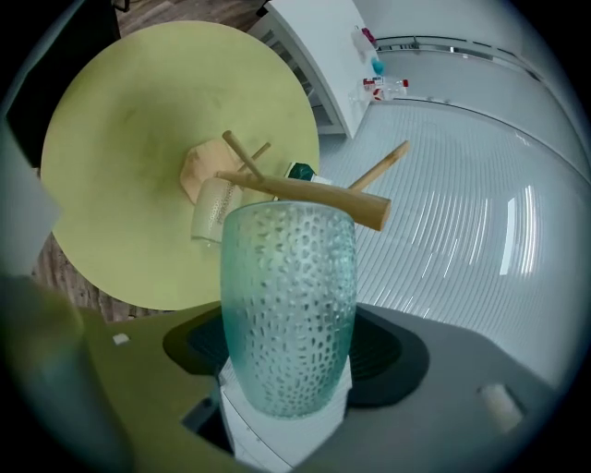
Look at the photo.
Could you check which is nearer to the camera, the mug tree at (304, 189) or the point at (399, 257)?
the mug tree at (304, 189)
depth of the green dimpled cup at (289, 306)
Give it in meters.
around 0.051 m
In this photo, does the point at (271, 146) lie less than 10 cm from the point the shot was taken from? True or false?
false
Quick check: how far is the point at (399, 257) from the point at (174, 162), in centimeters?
around 64.1 cm
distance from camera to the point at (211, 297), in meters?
around 0.391 m
